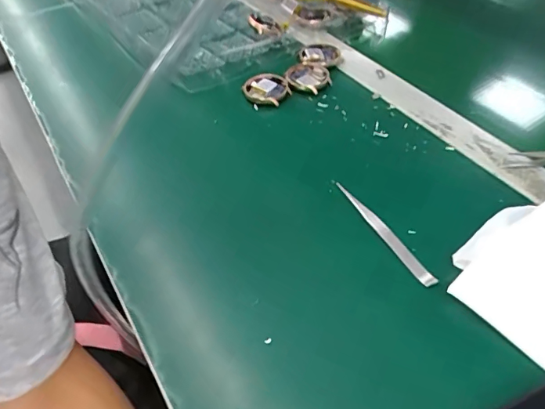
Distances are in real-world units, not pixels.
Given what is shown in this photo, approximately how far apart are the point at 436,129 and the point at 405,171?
0.053m

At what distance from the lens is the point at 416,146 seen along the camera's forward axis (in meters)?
0.408

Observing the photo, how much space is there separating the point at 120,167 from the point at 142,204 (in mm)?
71

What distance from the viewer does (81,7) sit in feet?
2.178

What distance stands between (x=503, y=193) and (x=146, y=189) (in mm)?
519

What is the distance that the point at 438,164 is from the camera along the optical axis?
1.334 feet

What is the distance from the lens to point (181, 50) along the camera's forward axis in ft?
1.753

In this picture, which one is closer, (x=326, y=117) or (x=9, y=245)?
(x=9, y=245)

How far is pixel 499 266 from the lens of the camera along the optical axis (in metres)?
0.327

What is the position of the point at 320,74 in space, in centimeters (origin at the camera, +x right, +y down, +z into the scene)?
(5.3, -14.4, 49.8)

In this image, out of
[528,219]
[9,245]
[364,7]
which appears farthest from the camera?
[364,7]

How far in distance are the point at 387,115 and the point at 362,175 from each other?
0.223 ft

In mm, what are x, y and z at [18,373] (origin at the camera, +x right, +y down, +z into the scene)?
(-158, 105, 280)

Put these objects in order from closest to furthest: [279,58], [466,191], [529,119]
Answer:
[466,191] < [279,58] < [529,119]

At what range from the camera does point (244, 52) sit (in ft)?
1.720

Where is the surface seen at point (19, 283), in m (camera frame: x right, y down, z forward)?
(-0.158, 0.049, 0.281)

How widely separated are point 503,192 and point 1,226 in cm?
37.8

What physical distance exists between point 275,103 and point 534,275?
27.4 cm

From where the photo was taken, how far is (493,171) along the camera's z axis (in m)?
0.392

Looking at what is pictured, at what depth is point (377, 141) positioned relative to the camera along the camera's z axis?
0.424m

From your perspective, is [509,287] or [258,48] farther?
[258,48]

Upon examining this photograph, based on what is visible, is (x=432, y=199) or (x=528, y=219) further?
(x=432, y=199)

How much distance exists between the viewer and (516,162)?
0.386m
